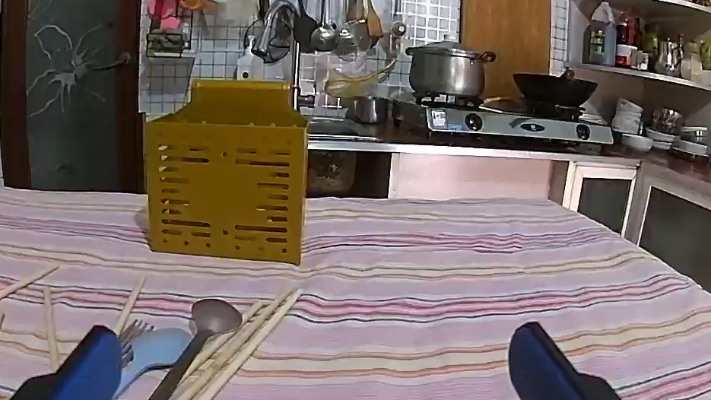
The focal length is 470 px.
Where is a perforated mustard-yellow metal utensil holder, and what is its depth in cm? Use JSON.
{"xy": [228, 158], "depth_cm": 42.2}
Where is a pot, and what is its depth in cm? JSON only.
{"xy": [444, 68], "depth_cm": 134.4}
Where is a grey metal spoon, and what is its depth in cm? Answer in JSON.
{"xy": [216, 315], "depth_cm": 31.1}
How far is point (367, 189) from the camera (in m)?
1.313
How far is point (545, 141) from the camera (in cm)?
133.9
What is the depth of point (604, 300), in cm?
34.5
